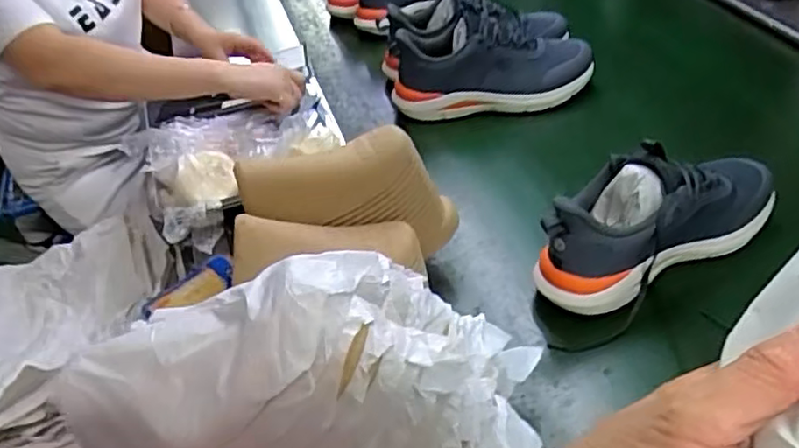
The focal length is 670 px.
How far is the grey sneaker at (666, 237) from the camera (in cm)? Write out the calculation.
Edge pixels: (534, 281), (768, 168)
True span across the view: about 29.0 cm
Span in the image = sqrt((768 - 534)^2 + (281 - 168)^2) = 260 px
Distance = focal length * true span / span in the image = 670 * 29.0 / 260 = 74.7 cm
